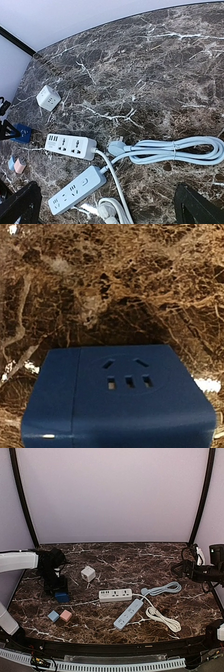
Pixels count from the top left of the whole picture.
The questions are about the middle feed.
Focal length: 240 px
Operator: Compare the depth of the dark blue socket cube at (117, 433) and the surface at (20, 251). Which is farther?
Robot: Of the dark blue socket cube at (117, 433) and the surface at (20, 251), the camera is farther from the surface at (20, 251).
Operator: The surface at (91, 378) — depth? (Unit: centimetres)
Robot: Looking through the camera, the surface at (91, 378) is about 9 centimetres away.
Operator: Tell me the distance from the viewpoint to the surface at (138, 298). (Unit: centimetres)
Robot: Looking through the camera, the surface at (138, 298) is about 11 centimetres away.
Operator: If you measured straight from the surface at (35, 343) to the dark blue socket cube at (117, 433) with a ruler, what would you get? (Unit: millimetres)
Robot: The surface at (35, 343) and the dark blue socket cube at (117, 433) sit about 67 millimetres from each other.
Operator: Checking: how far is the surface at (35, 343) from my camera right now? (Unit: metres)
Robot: Measured from the camera, the surface at (35, 343) is 0.11 metres away.
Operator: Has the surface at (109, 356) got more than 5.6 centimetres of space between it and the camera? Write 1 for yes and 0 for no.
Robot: 1
